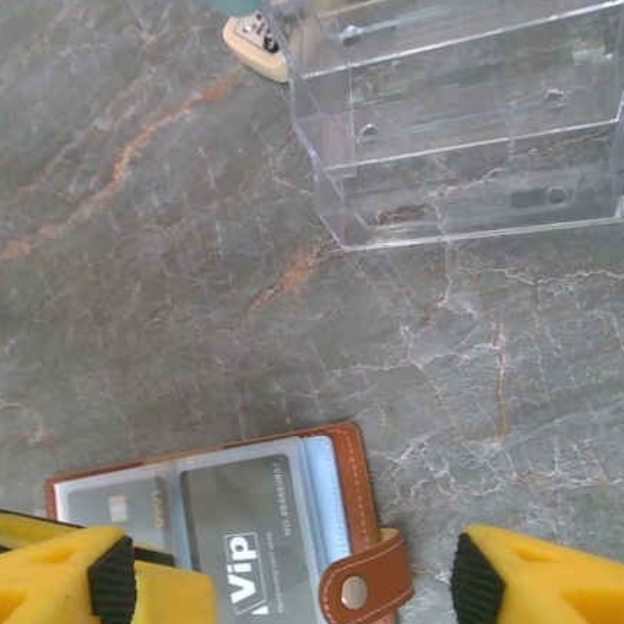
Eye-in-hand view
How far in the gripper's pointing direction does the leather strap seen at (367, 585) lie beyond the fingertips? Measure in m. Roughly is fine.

Approximately 0.06 m.

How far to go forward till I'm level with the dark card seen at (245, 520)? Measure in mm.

Around 100 mm to go.

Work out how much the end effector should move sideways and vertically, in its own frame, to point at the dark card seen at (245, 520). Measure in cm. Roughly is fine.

Shift 2 cm to the left and 9 cm down.

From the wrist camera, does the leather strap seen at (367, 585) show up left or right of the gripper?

The answer is right.

